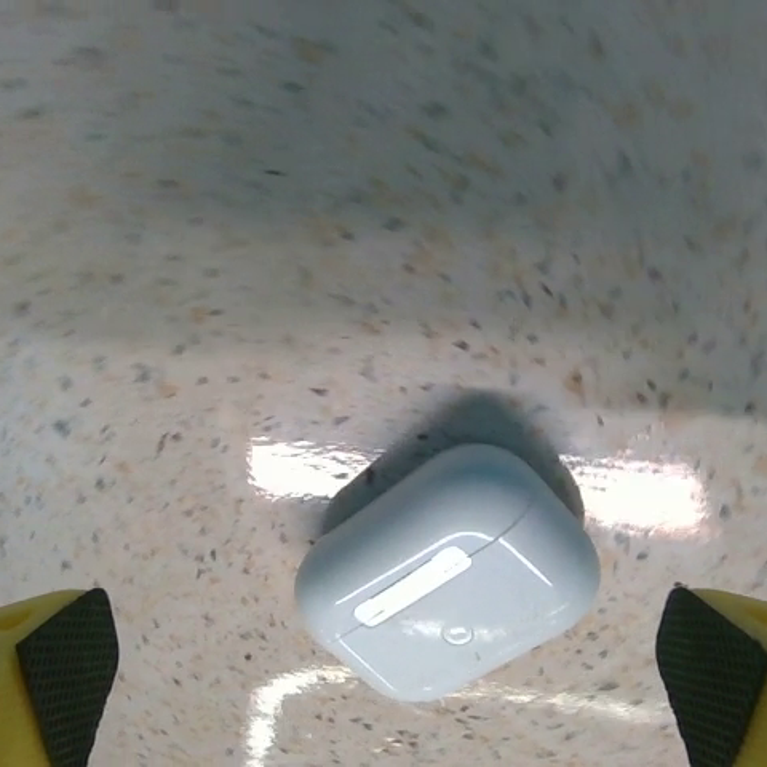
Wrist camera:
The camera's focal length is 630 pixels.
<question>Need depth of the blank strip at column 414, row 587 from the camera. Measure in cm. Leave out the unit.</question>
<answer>11.9</answer>
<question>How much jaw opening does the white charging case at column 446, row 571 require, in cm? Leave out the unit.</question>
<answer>5.5</answer>
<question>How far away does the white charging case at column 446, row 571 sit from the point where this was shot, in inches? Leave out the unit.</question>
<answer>4.6</answer>
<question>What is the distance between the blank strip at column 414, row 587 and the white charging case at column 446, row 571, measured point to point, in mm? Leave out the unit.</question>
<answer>7</answer>
